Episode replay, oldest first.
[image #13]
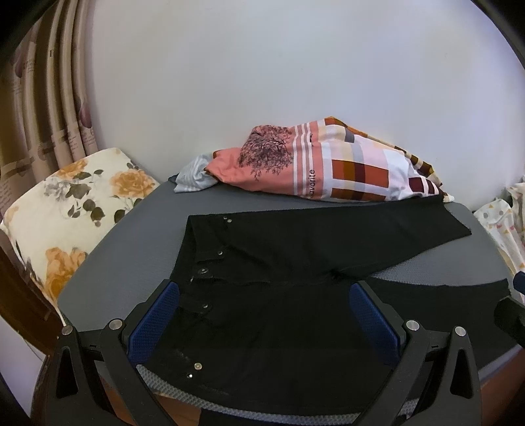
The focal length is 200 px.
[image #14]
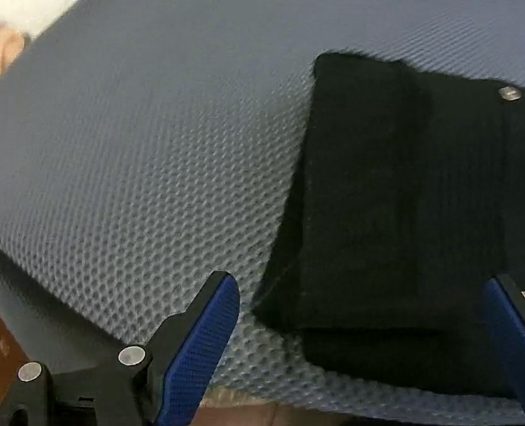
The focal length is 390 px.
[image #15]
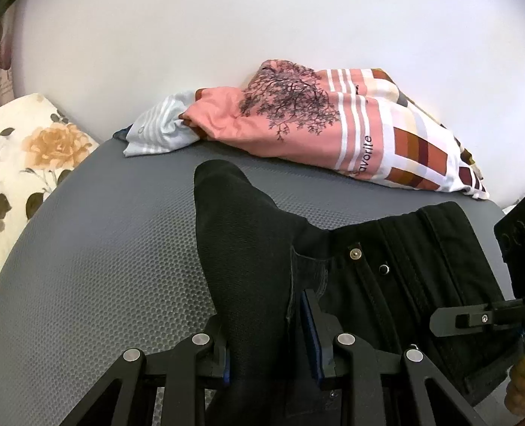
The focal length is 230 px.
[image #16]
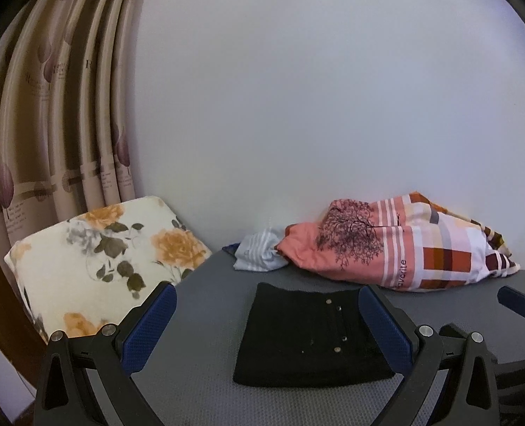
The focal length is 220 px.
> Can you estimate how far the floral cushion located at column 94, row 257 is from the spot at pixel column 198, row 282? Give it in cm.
The estimated distance from the floral cushion located at column 94, row 257 to the spot at pixel column 198, row 282 is 28.8 cm.
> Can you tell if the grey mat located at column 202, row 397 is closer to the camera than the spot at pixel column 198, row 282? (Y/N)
Y
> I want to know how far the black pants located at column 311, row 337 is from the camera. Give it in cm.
The black pants located at column 311, row 337 are at a depth of 31.5 cm.
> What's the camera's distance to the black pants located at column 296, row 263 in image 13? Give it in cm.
The range from the camera to the black pants located at column 296, row 263 in image 13 is 33.8 cm.
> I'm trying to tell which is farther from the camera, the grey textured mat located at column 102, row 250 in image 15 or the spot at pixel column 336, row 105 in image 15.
Between the grey textured mat located at column 102, row 250 in image 15 and the spot at pixel column 336, row 105 in image 15, the object deeper in the scene is the spot at pixel column 336, row 105 in image 15.
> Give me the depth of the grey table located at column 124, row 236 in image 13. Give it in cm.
The z-distance from the camera to the grey table located at column 124, row 236 in image 13 is 43.9 cm.
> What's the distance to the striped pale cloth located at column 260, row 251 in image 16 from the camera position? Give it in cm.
The picture puts the striped pale cloth located at column 260, row 251 in image 16 at a depth of 56.3 cm.
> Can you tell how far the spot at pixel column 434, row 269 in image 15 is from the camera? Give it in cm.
Judging by eye, the spot at pixel column 434, row 269 in image 15 is 12.1 cm from the camera.
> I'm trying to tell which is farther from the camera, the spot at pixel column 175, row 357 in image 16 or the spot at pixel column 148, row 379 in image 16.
Of the two, the spot at pixel column 175, row 357 in image 16 and the spot at pixel column 148, row 379 in image 16, the farther is the spot at pixel column 175, row 357 in image 16.
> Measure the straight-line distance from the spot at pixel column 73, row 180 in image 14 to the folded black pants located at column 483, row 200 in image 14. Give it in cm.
distance from the spot at pixel column 73, row 180 in image 14 to the folded black pants located at column 483, row 200 in image 14 is roughly 23.0 cm
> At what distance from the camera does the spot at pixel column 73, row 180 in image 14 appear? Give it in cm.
The camera sees the spot at pixel column 73, row 180 in image 14 at a depth of 22.3 cm.
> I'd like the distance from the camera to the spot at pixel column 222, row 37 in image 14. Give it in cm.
The camera depth at the spot at pixel column 222, row 37 in image 14 is 28.3 cm.
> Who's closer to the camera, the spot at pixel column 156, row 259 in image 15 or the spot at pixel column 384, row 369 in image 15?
For the spot at pixel column 156, row 259 in image 15 versus the spot at pixel column 384, row 369 in image 15, closer to the camera is the spot at pixel column 384, row 369 in image 15.
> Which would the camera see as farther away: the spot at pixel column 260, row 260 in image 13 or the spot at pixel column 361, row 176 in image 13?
For the spot at pixel column 260, row 260 in image 13 versus the spot at pixel column 361, row 176 in image 13, the deeper object is the spot at pixel column 361, row 176 in image 13.
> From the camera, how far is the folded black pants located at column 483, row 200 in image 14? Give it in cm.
In camera coordinates, the folded black pants located at column 483, row 200 in image 14 has a depth of 15.3 cm.
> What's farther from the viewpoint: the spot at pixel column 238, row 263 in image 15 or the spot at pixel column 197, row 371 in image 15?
Between the spot at pixel column 238, row 263 in image 15 and the spot at pixel column 197, row 371 in image 15, the object deeper in the scene is the spot at pixel column 238, row 263 in image 15.
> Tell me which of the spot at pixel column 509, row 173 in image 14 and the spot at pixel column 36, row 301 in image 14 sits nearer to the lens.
Between the spot at pixel column 509, row 173 in image 14 and the spot at pixel column 36, row 301 in image 14, the one more in the foreground is the spot at pixel column 509, row 173 in image 14.
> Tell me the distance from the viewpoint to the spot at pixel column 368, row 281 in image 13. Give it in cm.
In camera coordinates, the spot at pixel column 368, row 281 in image 13 has a depth of 29.8 cm.
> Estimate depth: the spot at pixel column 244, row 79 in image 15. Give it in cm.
The camera sees the spot at pixel column 244, row 79 in image 15 at a depth of 44.7 cm.
